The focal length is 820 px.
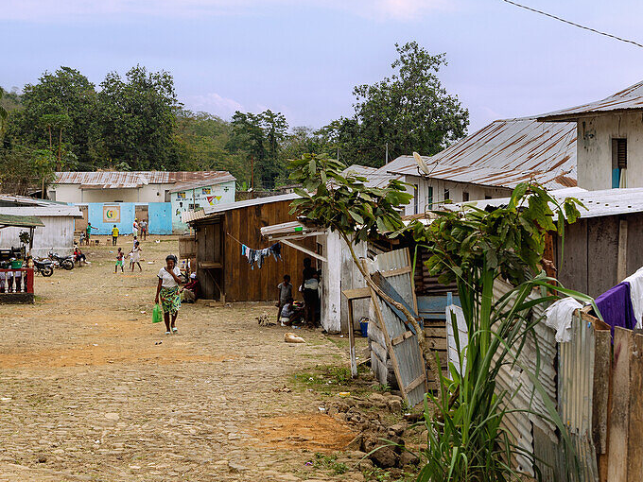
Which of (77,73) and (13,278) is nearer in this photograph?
(13,278)

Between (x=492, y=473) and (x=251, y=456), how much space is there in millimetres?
2977

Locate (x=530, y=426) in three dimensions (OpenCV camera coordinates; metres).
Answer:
(1.57, 1.41, 6.20)

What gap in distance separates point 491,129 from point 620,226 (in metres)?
24.0

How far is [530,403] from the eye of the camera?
5.46 metres

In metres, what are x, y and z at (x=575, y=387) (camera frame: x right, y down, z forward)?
(1.60, 0.93, 5.18)

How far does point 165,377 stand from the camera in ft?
40.7

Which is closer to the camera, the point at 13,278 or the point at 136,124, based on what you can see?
the point at 13,278

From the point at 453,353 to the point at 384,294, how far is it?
4.21ft

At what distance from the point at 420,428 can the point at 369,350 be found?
482 cm

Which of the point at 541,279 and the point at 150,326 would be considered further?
the point at 150,326

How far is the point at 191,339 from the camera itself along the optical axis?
1718 cm

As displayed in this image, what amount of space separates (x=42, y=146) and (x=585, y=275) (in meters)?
58.8

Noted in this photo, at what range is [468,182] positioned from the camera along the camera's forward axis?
22981 mm

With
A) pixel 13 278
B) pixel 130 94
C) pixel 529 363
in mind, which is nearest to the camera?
pixel 529 363

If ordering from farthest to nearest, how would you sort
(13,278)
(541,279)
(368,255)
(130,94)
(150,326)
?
(130,94) > (13,278) > (150,326) > (368,255) > (541,279)

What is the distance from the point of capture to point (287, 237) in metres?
20.1

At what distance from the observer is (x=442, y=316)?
33.9ft

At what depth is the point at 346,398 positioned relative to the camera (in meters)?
10.7

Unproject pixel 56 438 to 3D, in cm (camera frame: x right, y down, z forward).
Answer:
(-282, 209, 849)

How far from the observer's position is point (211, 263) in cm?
2535

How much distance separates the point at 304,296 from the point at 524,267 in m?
13.9

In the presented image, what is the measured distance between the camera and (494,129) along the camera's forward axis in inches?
1224
